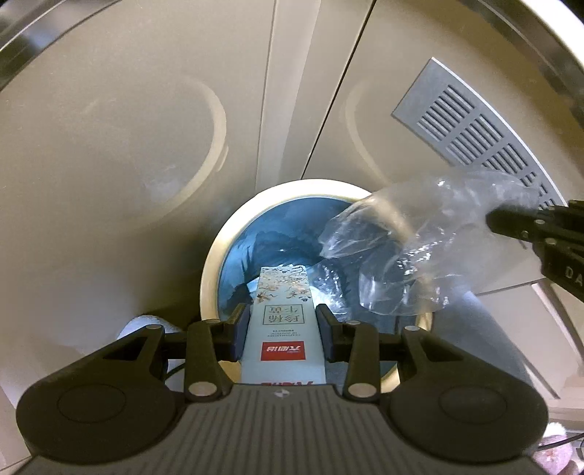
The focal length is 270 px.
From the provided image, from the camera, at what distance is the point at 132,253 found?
0.22m

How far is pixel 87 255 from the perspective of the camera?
0.16 meters

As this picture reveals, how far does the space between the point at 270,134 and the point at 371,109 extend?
13.4cm

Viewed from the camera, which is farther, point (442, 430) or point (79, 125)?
point (79, 125)

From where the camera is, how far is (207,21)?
11.2cm

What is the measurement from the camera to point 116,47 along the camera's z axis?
8.0 cm

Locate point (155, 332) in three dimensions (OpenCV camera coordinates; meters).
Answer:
(-0.047, 0.032, 0.088)

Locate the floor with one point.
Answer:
(480, 335)

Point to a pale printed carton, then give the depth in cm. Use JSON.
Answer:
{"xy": [283, 329], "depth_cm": 12.8}

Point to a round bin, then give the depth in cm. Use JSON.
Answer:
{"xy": [219, 256], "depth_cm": 30.2}

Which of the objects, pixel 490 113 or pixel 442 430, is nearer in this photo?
pixel 442 430

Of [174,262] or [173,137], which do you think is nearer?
[173,137]

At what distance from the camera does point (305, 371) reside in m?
0.10

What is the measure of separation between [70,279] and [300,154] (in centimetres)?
35.3

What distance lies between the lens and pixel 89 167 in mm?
117

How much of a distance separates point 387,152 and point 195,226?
0.814 ft

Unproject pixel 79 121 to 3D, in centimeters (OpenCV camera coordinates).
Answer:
(-9.8, -5.9, 9.2)

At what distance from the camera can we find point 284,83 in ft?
0.85

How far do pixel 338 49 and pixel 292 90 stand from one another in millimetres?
81

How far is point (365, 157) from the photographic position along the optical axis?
0.33 m
